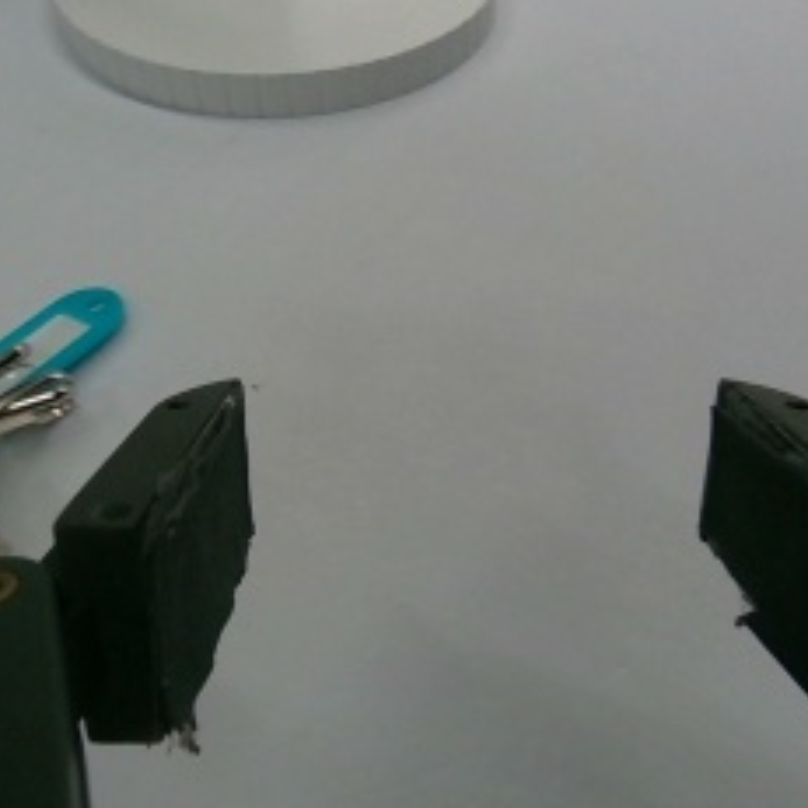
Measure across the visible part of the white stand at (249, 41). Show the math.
Physical span ≈ 14.6 cm
Endpoints: (68, 41), (480, 41)
Span in pixels = 480 − 68 = 412 px
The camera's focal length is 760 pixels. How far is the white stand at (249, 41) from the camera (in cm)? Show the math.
Depth = focal length × physical span ÷ span in pixels = 760 × 14.6 ÷ 412 = 26.9 cm
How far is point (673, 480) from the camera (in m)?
0.17
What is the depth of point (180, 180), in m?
0.23
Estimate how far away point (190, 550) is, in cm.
7.6
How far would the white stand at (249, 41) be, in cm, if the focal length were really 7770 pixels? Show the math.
Depth = focal length × physical span ÷ span in pixels = 7770 × 14.6 ÷ 412 = 275.3 cm
